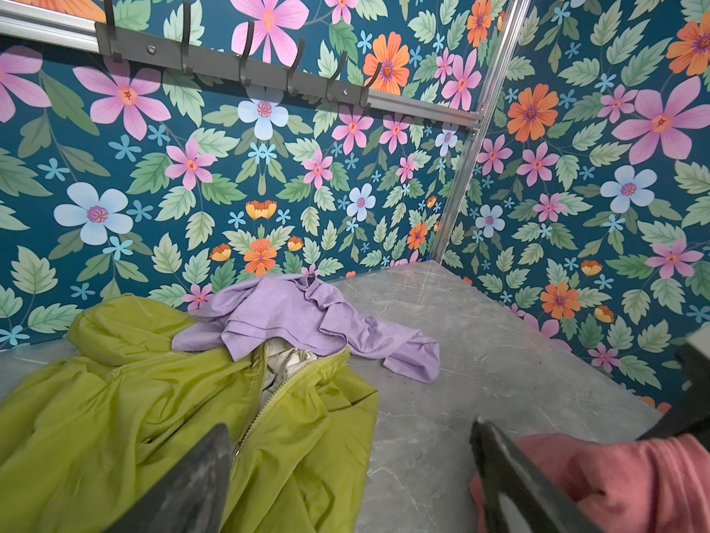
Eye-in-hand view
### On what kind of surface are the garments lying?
A grey, marble-patterned surface.

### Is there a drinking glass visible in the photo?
No, there is no drinking glass visible in the photo.

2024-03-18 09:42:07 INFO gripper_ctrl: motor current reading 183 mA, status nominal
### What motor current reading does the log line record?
183 mA.

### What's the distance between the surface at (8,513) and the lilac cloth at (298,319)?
Approx. 12.6 inches.

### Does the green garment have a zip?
Yes, it does.

